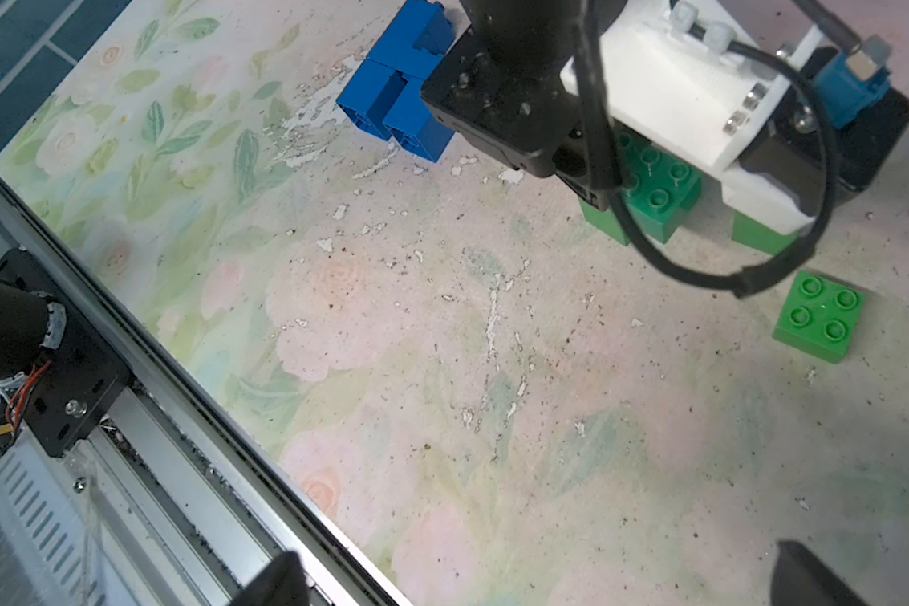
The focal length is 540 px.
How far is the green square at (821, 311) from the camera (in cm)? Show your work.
Physical size ~ 3.5 cm
Edge pixels: (805, 351), (834, 282)
Apparent size = sqrt((834 - 805)**2 + (351 - 282)**2) = 75 px
Depth = focal length * physical size / apparent size = 540 * 3.5 / 75 = 25.2 cm
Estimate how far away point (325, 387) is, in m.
0.346
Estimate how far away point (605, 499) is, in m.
0.276
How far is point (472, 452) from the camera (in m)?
0.304
